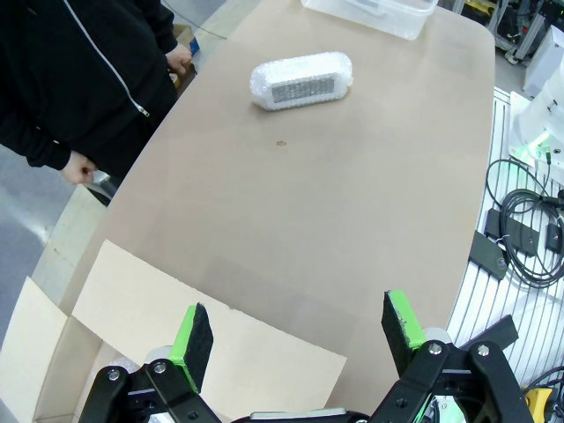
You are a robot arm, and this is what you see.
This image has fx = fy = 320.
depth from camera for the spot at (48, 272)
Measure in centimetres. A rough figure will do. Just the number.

144

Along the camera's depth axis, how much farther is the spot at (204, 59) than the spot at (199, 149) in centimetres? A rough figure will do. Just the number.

131

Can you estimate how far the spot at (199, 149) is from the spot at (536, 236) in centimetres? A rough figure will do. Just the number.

74

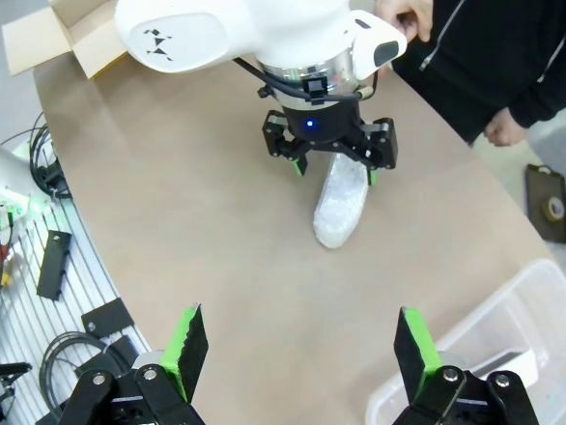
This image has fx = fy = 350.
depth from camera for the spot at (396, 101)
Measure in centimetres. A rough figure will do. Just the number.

56

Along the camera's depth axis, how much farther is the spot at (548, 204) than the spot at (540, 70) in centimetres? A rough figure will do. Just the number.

97

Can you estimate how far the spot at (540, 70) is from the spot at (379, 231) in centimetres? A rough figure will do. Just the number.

43

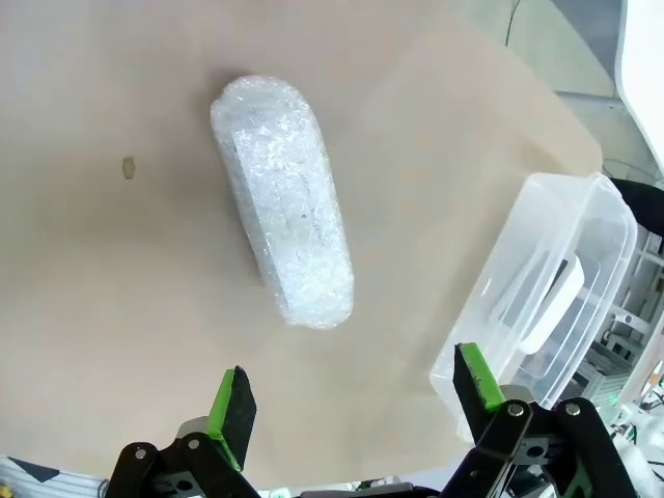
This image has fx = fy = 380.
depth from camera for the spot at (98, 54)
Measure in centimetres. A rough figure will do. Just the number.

20

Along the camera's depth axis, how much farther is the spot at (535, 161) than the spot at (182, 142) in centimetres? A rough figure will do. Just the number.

14

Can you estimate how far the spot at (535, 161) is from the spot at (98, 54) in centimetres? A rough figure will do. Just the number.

45

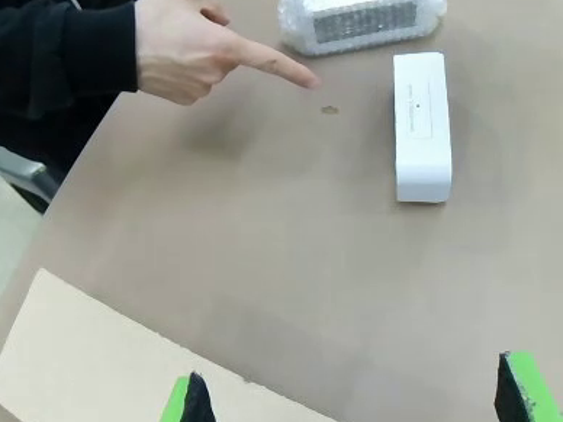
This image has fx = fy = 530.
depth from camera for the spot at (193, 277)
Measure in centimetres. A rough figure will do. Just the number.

49

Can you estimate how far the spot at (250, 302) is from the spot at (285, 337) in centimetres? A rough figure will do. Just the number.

5

